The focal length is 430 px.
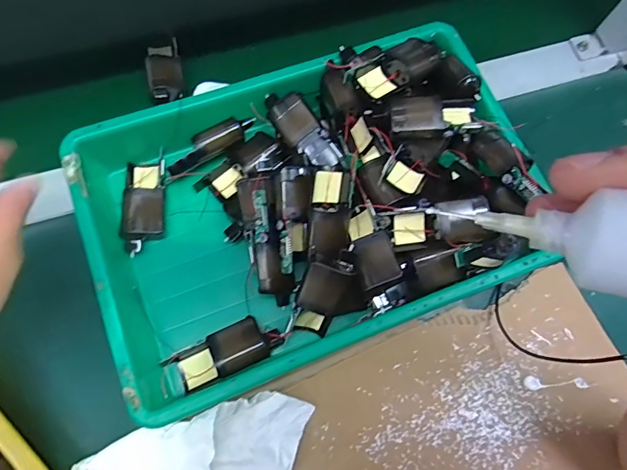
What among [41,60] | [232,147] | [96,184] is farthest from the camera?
[41,60]

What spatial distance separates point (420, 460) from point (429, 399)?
1.89 inches

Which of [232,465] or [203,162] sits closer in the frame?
[232,465]

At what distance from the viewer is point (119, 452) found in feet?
1.103

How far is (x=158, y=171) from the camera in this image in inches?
15.52

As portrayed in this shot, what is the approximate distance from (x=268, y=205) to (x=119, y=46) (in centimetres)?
133.3

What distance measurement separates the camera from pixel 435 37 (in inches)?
16.10

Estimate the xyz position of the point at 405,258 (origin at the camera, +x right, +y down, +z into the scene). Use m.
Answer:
(0.076, 0.020, 0.354)

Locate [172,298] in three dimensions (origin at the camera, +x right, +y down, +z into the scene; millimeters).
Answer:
(-129, 58, 390)

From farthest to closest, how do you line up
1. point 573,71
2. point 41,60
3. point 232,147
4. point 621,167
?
point 41,60
point 573,71
point 232,147
point 621,167

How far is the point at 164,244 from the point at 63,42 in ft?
4.287

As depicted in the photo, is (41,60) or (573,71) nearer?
(573,71)

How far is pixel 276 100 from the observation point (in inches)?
15.46

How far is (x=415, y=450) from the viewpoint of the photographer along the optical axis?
348mm

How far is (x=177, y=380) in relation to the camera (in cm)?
36.1

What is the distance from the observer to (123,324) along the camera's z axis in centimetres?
31.9

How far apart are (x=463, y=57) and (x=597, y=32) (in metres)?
0.220

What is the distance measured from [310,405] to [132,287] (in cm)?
17.8

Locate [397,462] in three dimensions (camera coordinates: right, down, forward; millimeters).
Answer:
(68, 185, 345)

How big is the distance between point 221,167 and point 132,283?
0.132 m

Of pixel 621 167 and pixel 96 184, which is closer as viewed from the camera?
pixel 621 167

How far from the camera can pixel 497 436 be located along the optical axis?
35.5 cm

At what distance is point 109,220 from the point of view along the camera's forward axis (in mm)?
366
